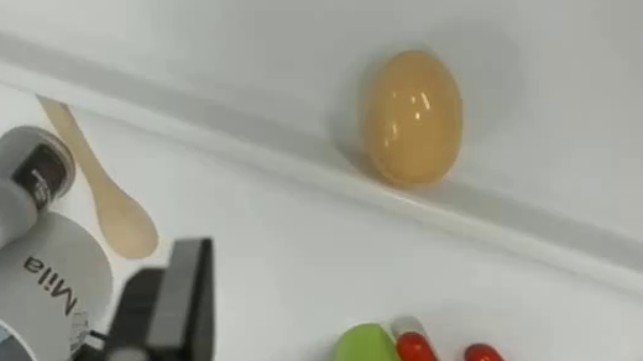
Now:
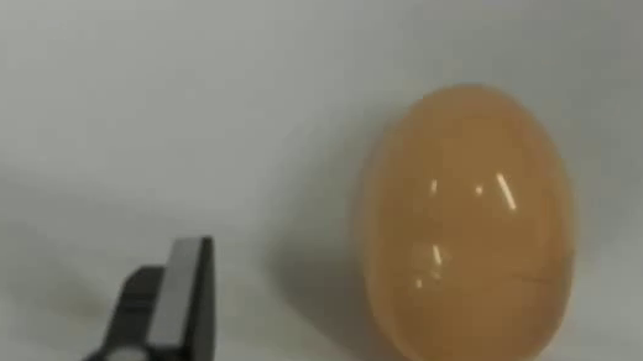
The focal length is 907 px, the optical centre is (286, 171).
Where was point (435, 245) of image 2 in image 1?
[394, 124]
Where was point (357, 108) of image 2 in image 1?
[376, 55]
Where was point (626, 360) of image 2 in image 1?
[511, 190]
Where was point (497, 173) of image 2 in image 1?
[422, 92]
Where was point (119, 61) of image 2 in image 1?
[264, 27]
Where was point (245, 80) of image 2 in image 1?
[323, 39]
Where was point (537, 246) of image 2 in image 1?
[437, 126]
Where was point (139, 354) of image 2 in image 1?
on the gripper
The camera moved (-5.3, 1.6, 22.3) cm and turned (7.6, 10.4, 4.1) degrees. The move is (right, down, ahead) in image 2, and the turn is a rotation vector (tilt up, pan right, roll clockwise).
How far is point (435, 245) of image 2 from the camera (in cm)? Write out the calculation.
Match in image 1: (394, 124)
Lens distortion: small
Without the rotation = (394, 124) rotated by (-7.6, -10.4, -4.1) degrees = (229, 243)
Parallax in x = 229 − 435 = -206 px
Pixels from centre = 229 − 286 = -57 px
Depth = (focal length × move right − pixels from centre × move ahead) ÷ parallax = (907 × (-5.3) − (-57) × 22.3) ÷ (-206) = (-4807.1 − (-1271.1)) ÷ (-206) = -3536 ÷ (-206) = 17.2 cm
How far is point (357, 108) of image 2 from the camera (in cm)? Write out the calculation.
Match in image 1: (376, 55)
Lens distortion: small
Without the rotation = (376, 55) rotated by (-7.6, -10.4, -4.1) degrees = (207, 176)
Parallax in x = 207 − 357 = -150 px
Pixels from centre = 207 − 286 = -79 px
Depth = (focal length × move right − pixels from centre × move ahead) ÷ parallax = (907 × (-5.3) − (-79) × 22.3) ÷ (-150) = (-4807.1 − (-1761.7)) ÷ (-150) = -3045.4 ÷ (-150) = 20.3 cm
